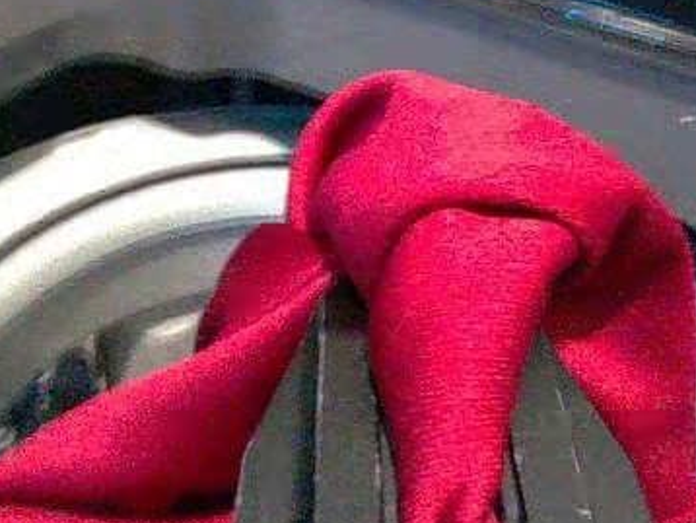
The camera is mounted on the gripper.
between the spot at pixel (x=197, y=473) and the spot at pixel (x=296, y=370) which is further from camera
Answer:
The spot at pixel (x=197, y=473), by depth.
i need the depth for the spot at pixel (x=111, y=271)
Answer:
Looks like 0.410 m.
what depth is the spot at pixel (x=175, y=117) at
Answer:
Estimated at 0.416 m.
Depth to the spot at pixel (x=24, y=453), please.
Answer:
The spot at pixel (x=24, y=453) sits about 0.115 m away.
